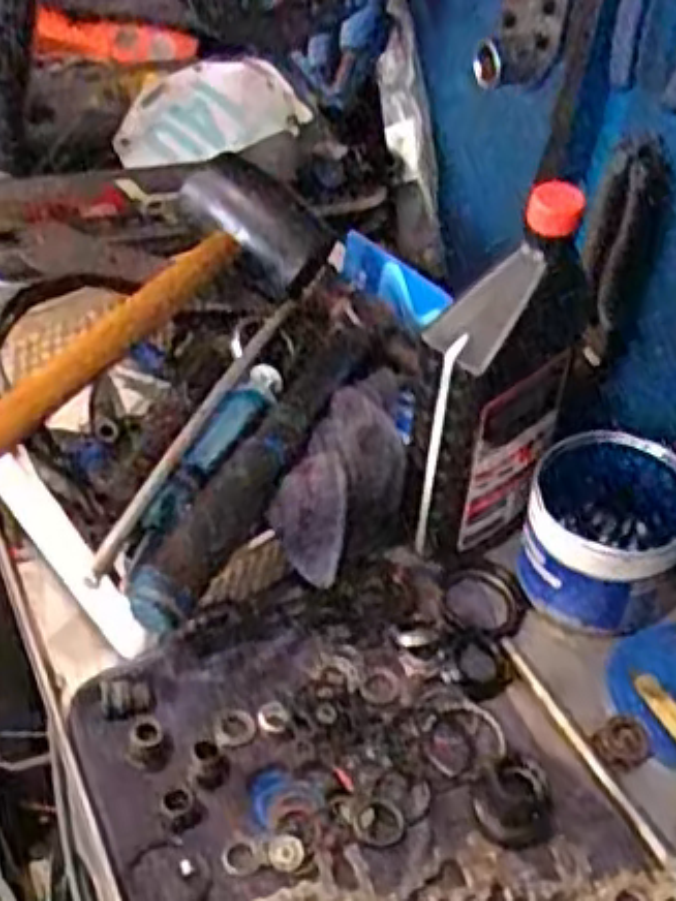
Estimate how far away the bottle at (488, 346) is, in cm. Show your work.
Edges: (545, 181), (441, 557)
Physical size ≈ 24.2 cm
Size in the image = √((545 - 441)² + (557 - 181)²) = 390 px
Focal length ≈ 1150 px
Distance = focal length · physical size / size in the image = 1150 · 24.2 / 390 = 71.4 cm
